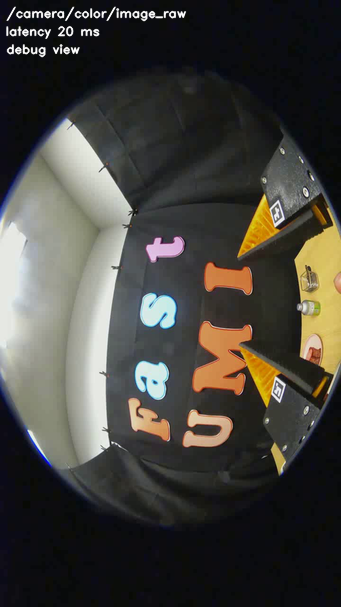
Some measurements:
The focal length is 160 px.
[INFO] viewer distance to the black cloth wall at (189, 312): 0.733 m
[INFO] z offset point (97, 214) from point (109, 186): 0.400 m
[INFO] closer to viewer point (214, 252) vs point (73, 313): point (214, 252)
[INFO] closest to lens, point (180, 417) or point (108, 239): point (180, 417)
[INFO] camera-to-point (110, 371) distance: 0.819 m
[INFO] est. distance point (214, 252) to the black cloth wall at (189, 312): 0.339 m
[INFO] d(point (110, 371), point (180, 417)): 0.555 m
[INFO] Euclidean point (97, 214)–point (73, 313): 1.223 m
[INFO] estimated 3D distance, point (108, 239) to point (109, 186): 0.743 m
